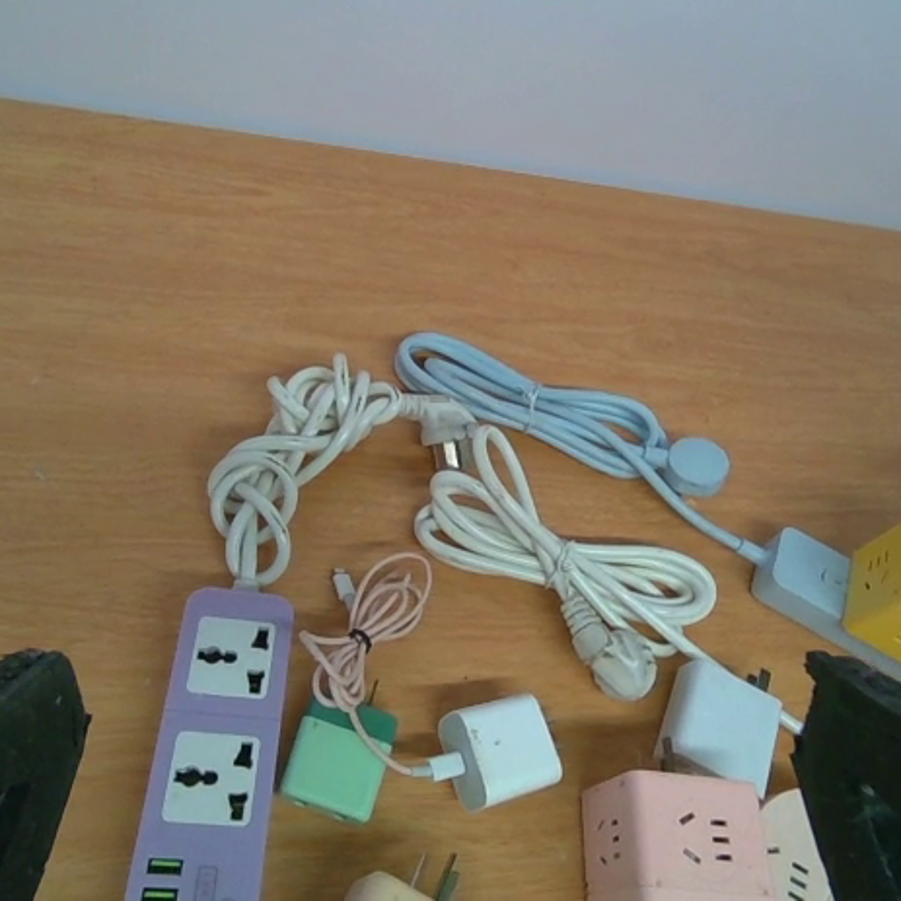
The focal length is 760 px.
Aligning the TCP with the small green charger at (333, 771) requires a shift to the left.
To be level with the purple plastic power strip at (215, 734), the gripper must still advance 15.4 centimeters.
Along where the gripper points, the separation between its tips and the small green charger at (333, 771) is 15.2 centimeters.
Right now, the white square charger at (497, 752) is 26.5 centimeters from the gripper tips.
Laterally, the purple plastic power strip at (215, 734) lies away from the gripper tips by 9.2 centimeters to the left.
